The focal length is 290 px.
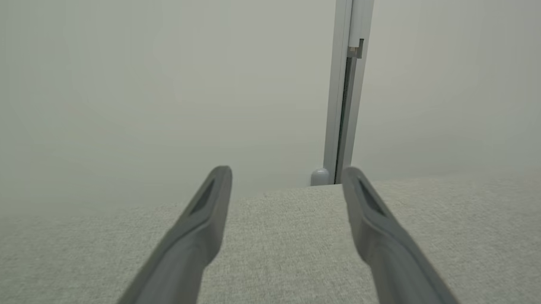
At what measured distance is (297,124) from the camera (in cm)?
58.4

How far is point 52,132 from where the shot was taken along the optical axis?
21.35 inches

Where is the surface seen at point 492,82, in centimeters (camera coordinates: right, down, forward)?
(48.2, -15.3, 59.0)

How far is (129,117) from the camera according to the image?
0.545m

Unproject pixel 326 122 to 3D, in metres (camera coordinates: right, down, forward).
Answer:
(0.115, -0.060, 0.591)

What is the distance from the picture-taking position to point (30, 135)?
1.772ft

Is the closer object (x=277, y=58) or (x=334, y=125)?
(x=277, y=58)

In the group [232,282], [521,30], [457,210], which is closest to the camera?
[232,282]

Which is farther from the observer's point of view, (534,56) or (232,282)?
(534,56)

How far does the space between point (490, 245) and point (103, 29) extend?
58.0 centimetres

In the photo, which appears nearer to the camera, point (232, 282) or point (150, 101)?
point (232, 282)

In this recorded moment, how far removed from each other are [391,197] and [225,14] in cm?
39.3

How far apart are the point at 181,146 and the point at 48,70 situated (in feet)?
0.792

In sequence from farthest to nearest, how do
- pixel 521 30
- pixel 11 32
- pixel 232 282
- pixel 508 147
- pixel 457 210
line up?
pixel 508 147 → pixel 521 30 → pixel 11 32 → pixel 457 210 → pixel 232 282

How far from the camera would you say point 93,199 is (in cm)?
60.0

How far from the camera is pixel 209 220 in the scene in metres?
0.081

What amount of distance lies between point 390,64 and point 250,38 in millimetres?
273

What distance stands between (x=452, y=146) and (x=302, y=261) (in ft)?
1.975

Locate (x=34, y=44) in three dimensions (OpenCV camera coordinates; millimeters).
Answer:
(-373, -171, 483)

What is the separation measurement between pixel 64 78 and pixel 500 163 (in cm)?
94.7

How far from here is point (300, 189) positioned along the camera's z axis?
0.319 m

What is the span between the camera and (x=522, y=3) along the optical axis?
0.527 m

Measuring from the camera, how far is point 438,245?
0.702ft
